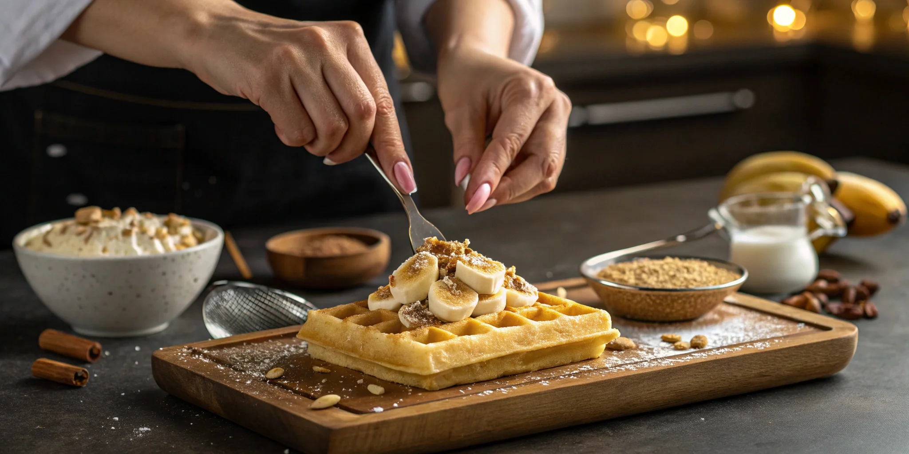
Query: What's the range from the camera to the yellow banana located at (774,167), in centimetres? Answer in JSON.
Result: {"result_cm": 116.9}
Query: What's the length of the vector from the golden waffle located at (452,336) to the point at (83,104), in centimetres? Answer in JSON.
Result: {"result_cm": 52.2}
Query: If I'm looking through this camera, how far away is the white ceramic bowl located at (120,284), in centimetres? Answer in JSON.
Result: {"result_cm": 87.3}
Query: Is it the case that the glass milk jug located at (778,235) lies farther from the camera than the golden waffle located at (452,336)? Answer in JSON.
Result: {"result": true}
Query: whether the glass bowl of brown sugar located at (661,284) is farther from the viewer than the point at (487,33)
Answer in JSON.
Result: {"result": false}
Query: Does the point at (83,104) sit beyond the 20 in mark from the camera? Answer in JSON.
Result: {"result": true}
